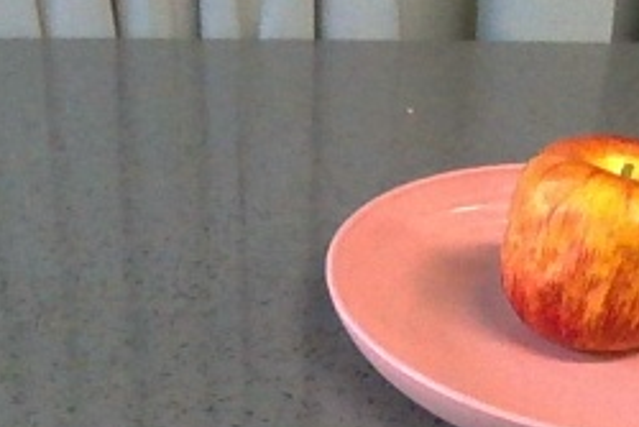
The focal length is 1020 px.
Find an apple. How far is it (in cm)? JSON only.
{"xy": [612, 244], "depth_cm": 30.6}
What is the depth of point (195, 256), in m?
0.420
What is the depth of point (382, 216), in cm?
39.4
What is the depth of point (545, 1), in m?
0.710
